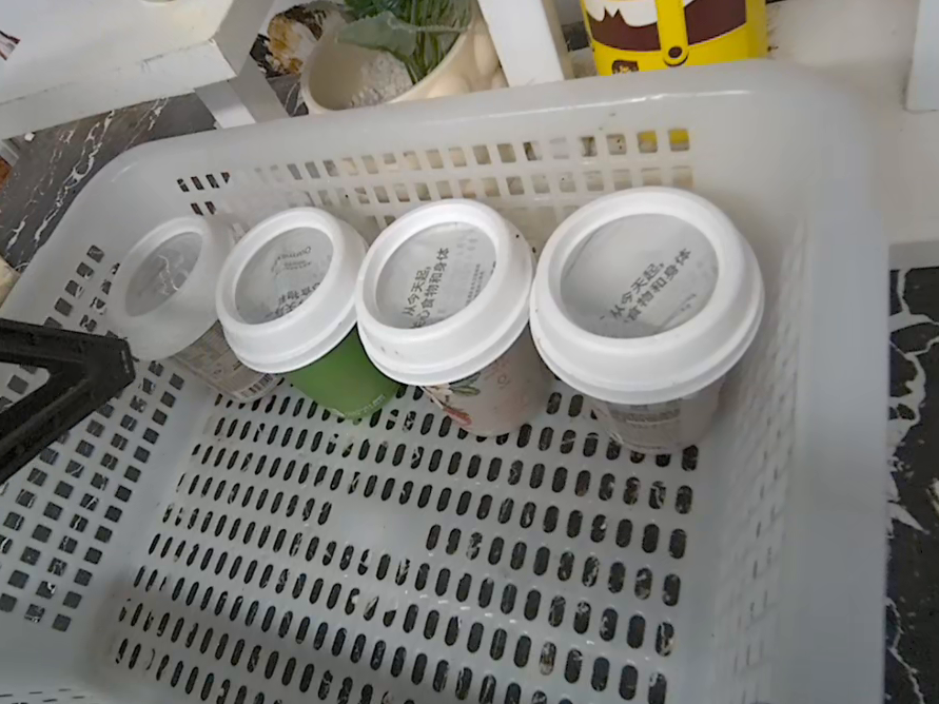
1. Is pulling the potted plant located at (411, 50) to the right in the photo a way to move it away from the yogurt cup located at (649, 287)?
No
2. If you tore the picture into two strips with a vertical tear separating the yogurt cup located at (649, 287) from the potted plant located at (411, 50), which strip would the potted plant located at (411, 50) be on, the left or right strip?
Left
